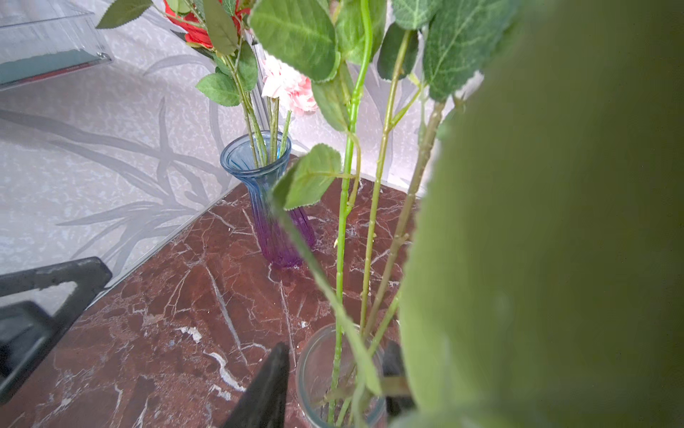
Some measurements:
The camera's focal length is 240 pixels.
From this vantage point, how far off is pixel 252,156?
37.4 centimetres from the camera.

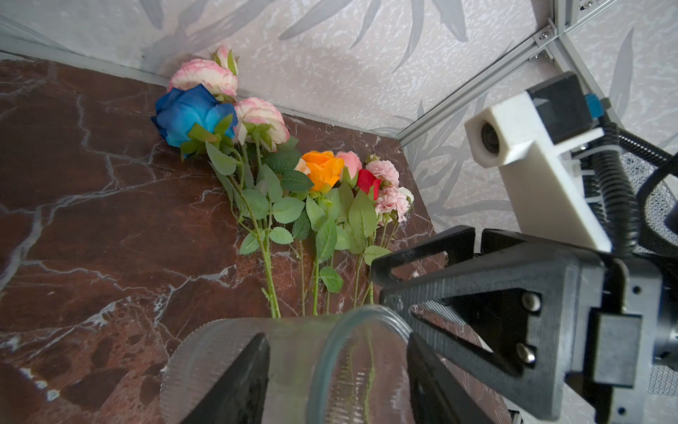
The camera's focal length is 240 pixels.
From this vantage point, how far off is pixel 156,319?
20.5 centimetres from the camera.

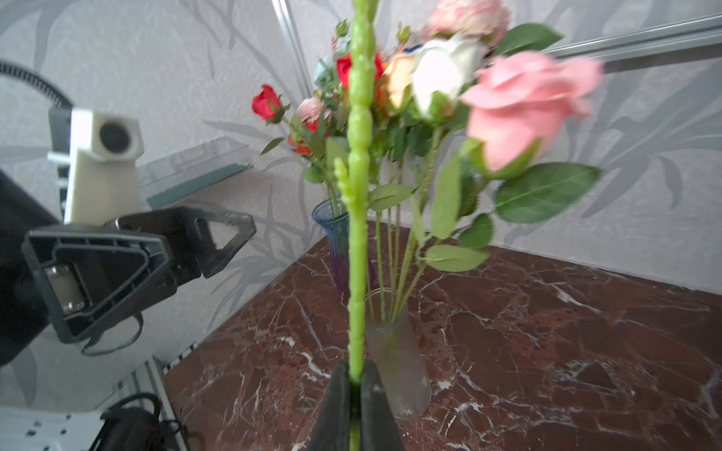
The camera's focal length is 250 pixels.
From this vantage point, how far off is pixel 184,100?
62.3 centimetres from the camera.

